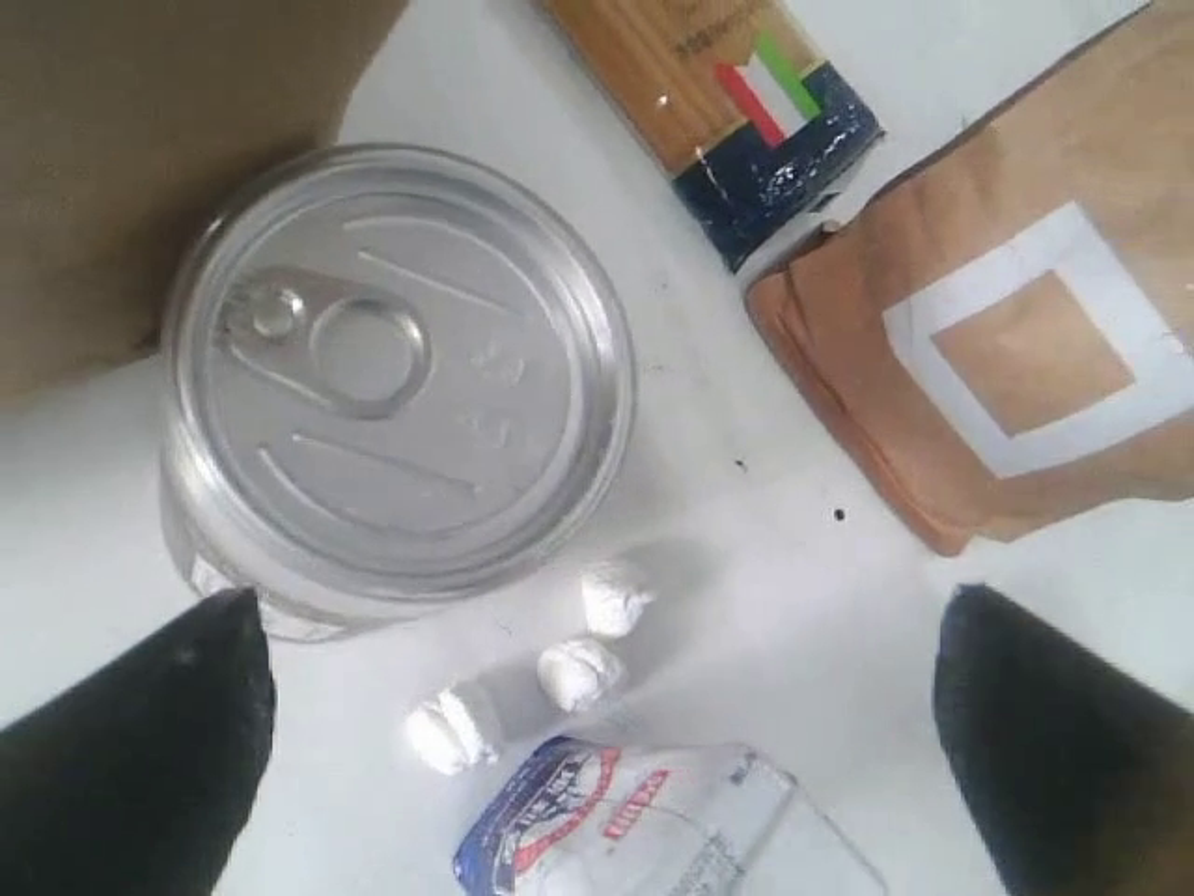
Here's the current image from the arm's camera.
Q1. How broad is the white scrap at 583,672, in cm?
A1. 2.1 centimeters

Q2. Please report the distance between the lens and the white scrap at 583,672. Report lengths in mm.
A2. 255 millimeters

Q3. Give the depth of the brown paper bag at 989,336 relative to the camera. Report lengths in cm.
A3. 26.4 centimeters

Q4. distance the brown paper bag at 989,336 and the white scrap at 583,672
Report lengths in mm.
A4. 149 millimeters

